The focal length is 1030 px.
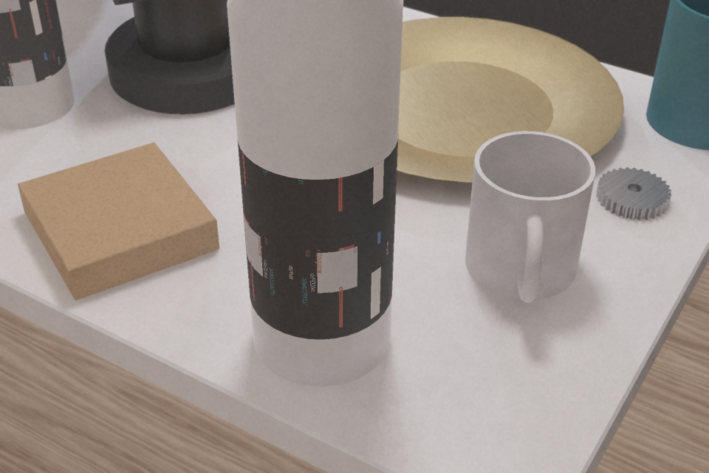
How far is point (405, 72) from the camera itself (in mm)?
912

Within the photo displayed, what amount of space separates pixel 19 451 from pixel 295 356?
3.679ft

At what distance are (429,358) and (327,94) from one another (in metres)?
0.216

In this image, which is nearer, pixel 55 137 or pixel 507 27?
pixel 55 137

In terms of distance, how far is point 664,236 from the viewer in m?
0.742

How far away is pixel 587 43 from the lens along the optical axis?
180.2cm

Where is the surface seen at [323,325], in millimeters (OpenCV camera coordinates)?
(-18, 51, 595)

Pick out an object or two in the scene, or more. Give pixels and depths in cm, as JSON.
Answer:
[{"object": "mug", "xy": [528, 217], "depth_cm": 64.3}, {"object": "gear", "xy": [634, 194], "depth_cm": 76.5}]

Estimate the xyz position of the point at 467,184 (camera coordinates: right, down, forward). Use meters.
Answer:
(0.086, -0.040, 0.790)

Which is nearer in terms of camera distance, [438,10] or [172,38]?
[172,38]

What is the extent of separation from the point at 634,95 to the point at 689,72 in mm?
98

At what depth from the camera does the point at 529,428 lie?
60.3 cm

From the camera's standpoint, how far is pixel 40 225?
2.321 feet

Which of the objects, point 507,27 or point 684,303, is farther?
point 507,27

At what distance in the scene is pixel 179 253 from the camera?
2.328 feet

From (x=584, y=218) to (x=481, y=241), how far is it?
68mm

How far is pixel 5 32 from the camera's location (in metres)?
0.792

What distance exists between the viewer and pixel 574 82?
2.908 feet
